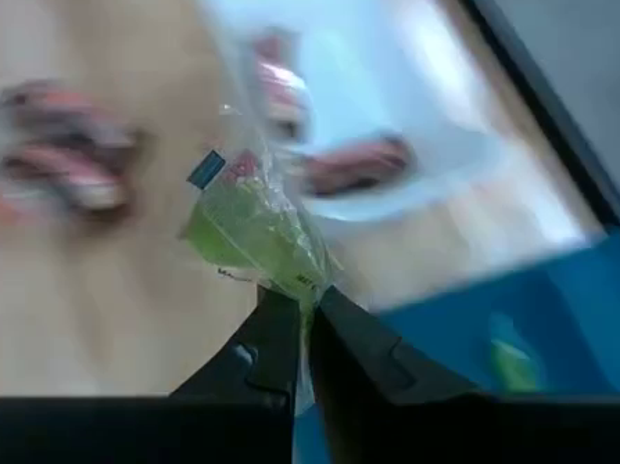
The spot at pixel 305,129 or the spot at pixel 45,205: which one is farther away from the camera? The spot at pixel 305,129.
The spot at pixel 254,72 or the spot at pixel 450,64: which one is farther away from the camera? The spot at pixel 450,64.
The spot at pixel 31,301 or the spot at pixel 617,248: which one is farther away from the camera? The spot at pixel 617,248.
The spot at pixel 31,301 from the spot at pixel 305,129, distance? A rough figure will do. 22 centimetres.
distance the spot at pixel 93,119 and the spot at pixel 45,205
A rough figure will do. 7 centimetres.
What's the range from the camera to the spot at pixel 93,119? A rough figure will do. 30 centimetres.
Measure the spot at pixel 254,72 to the spot at pixel 617,248, straight line. A rough figure will do. 28 centimetres.
